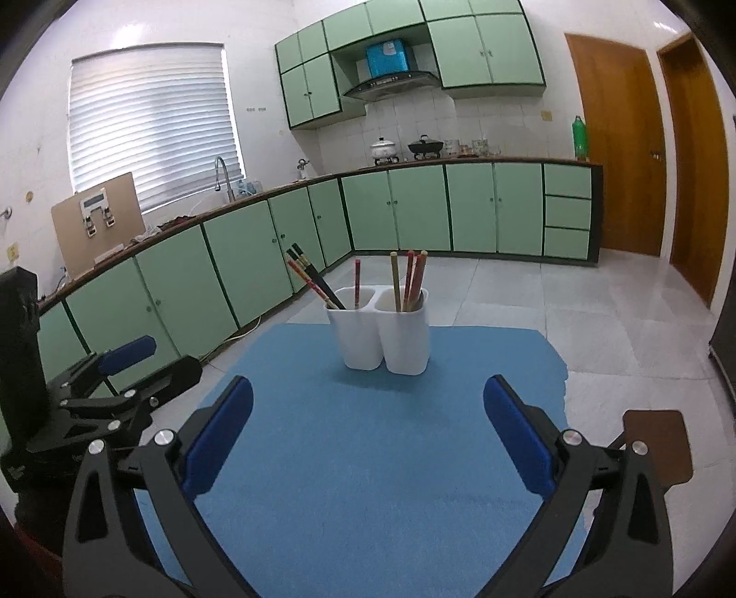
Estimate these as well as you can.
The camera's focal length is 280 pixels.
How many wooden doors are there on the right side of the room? Two.
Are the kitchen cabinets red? No, they're green.
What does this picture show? A robot gripper faces a blue-covered table with a white two-part container of chopsticks, in a kitchen with green cabinets and wooden doors.
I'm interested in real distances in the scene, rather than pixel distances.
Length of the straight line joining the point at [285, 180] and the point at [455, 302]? Roughly 6.3 ft.
